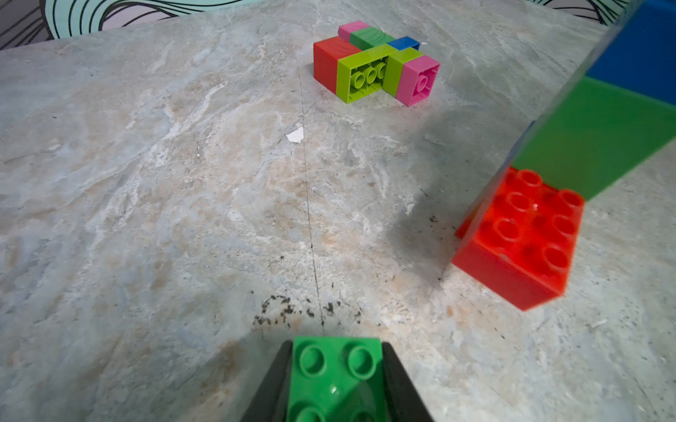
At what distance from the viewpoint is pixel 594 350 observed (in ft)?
0.40

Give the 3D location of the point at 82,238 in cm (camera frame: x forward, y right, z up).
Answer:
(14.7, -15.6, -1.3)

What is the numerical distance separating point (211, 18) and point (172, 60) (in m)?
0.12

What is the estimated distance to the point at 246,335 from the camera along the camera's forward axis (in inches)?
4.73

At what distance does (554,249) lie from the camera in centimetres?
8.3

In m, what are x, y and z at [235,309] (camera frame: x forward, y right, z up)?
(0.127, -0.052, -0.047)

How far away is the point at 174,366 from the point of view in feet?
0.37

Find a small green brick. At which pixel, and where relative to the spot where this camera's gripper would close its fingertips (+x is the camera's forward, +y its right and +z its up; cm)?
[337,379], offset (-1.7, 0.1, -0.1)

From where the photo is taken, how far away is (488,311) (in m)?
0.13

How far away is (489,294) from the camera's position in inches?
5.36

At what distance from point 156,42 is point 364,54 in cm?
26.8

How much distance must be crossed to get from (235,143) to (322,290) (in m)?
0.14

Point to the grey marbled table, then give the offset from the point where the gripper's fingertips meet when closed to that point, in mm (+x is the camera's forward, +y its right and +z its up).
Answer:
(146, 181), offset (78, -137, 73)

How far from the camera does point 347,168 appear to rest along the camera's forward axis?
0.19m

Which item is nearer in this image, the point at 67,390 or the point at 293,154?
the point at 67,390

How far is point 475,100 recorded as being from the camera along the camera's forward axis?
249mm

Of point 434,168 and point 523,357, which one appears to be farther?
point 434,168

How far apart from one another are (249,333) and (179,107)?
8.31 inches

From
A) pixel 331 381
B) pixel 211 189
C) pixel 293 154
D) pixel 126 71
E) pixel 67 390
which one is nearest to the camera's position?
pixel 331 381
